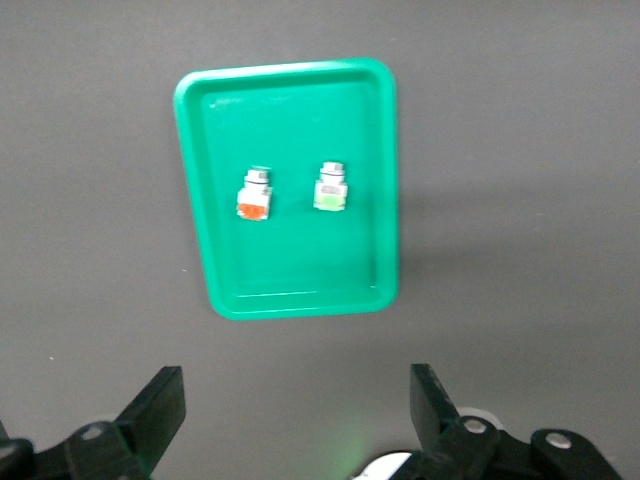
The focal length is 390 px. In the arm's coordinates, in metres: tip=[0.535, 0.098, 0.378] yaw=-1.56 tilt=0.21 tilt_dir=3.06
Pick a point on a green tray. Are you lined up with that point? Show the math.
Green tray: at (283, 119)
Going straight down, the gripper lands at: (320, 210)
Error right in the image ≈ -0.046 m
Error up in the image ≈ 0.116 m
Image right, in the arm's axes = (cos(yaw), sin(yaw)) = (cos(-1.56), sin(-1.56)) = (0.011, -1.000)
Image up, in the arm's axes = (-sin(yaw), cos(yaw)) = (1.000, 0.011)
Move = error right × image right + error up × image up = -0.046 × (0.011, -1.000) + 0.116 × (1.000, 0.011) = (0.115, 0.047) m
Target = tip + move = (0.535, 0.098) + (0.115, 0.047) = (0.650, 0.145) m
Length of the move = √(0.115² + 0.047²) = 0.124 m
Lined up (within 0.02 m)? 0.124 ≥ 0.02, so no
